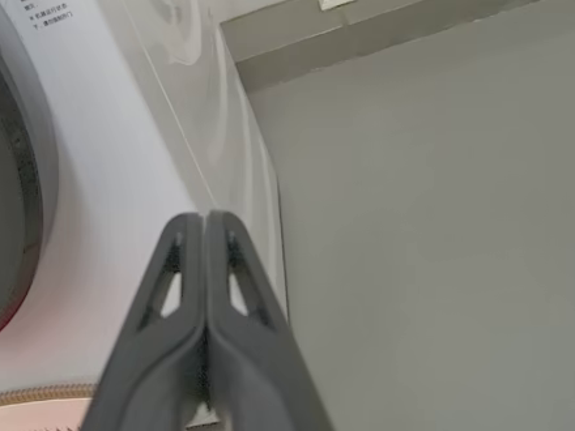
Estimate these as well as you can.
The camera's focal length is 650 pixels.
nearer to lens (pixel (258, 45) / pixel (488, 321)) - pixel (488, 321)
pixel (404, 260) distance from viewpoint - 78.3 cm
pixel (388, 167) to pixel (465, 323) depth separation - 23.9 cm
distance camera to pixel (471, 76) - 105.8 cm
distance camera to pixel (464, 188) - 84.9 cm
